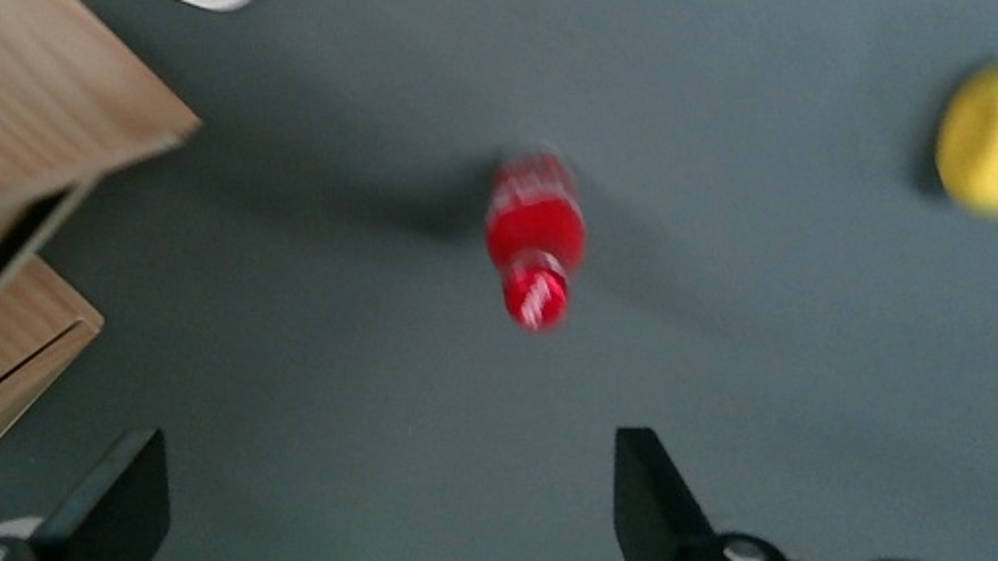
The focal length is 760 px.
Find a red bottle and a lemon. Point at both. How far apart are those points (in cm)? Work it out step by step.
Red bottle: at (536, 236), depth ≈ 37.1 cm
Lemon: at (995, 151), depth ≈ 42.4 cm
Gap in the image plane ≈ 26.9 cm
Depth gap = 42.4 − 37.1 = 5.3 cm
Total distance = √(gap in the image plane² + depth gap²) = √(26.9² + 5.3²) = 27.4 cm
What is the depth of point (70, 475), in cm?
62.8
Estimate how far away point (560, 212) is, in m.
0.389
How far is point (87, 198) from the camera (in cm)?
55.5
